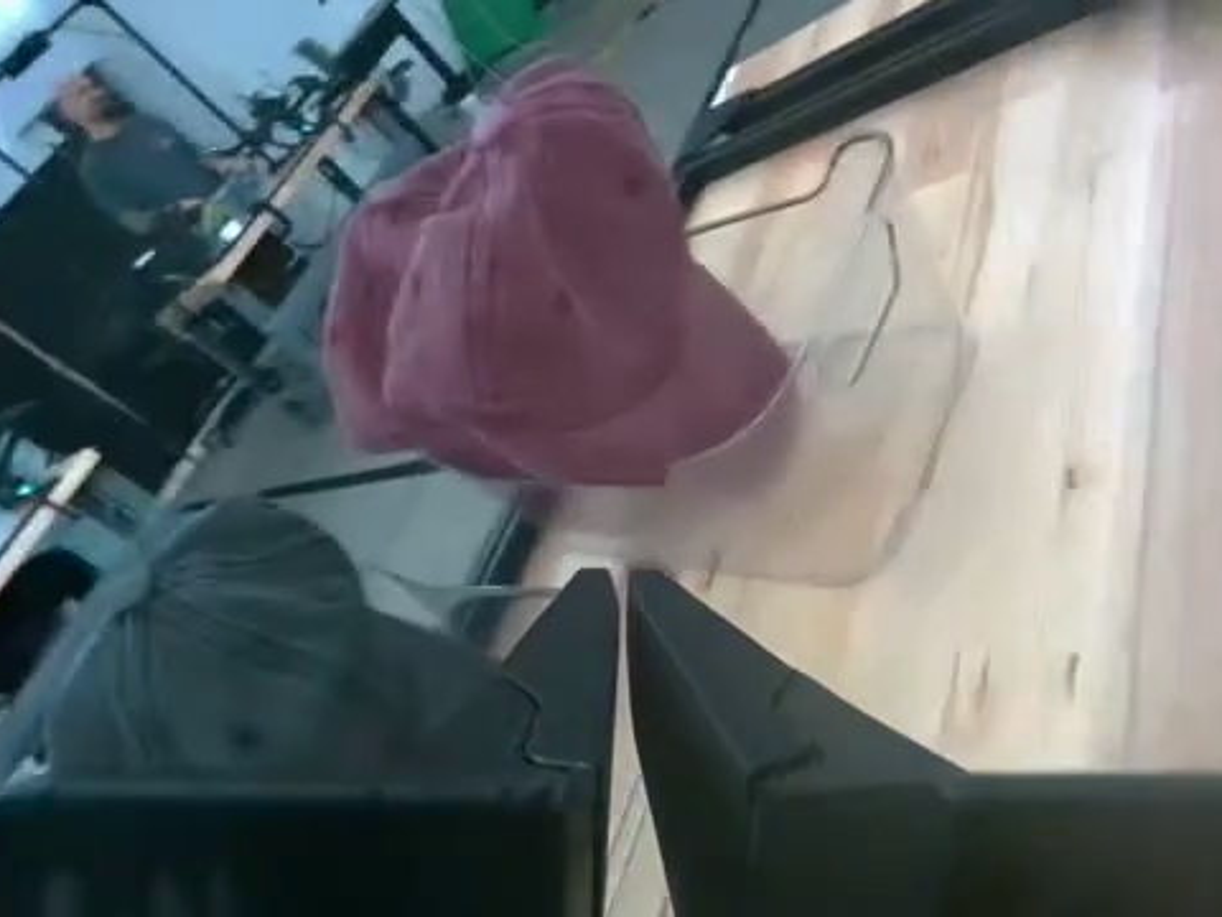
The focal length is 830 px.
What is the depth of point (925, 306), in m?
0.41
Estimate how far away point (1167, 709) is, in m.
0.24
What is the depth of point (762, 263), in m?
0.54
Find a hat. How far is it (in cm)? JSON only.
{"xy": [551, 355], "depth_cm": 33.6}
